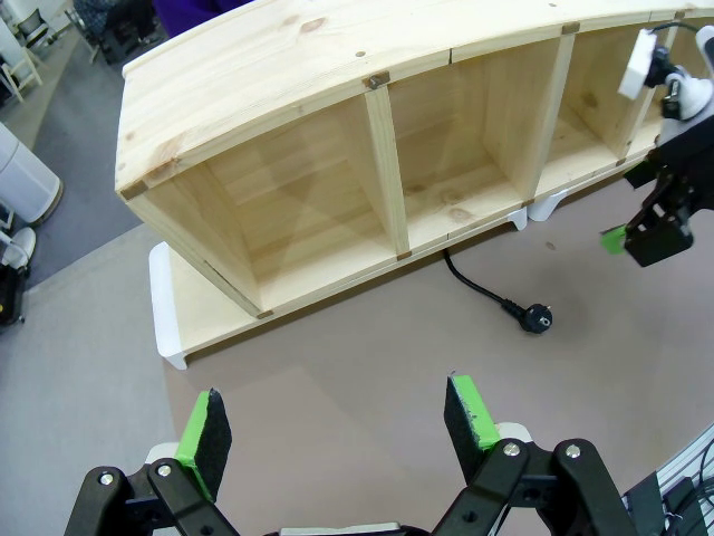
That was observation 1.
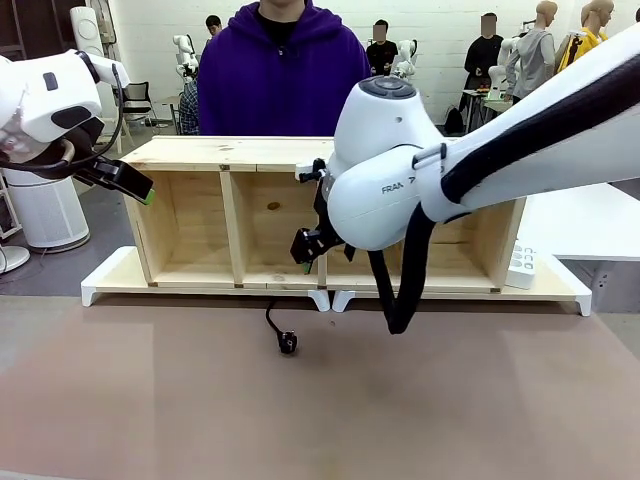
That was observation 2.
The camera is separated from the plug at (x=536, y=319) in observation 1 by 464 millimeters.
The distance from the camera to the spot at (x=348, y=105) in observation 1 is 328 millimeters.
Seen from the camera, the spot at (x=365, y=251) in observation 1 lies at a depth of 508 millimeters.
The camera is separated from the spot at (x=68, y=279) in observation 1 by 1390 millimeters.
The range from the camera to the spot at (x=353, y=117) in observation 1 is 343 millimeters.
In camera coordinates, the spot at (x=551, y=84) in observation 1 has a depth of 327 millimeters.
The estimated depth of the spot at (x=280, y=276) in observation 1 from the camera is 517 millimeters.
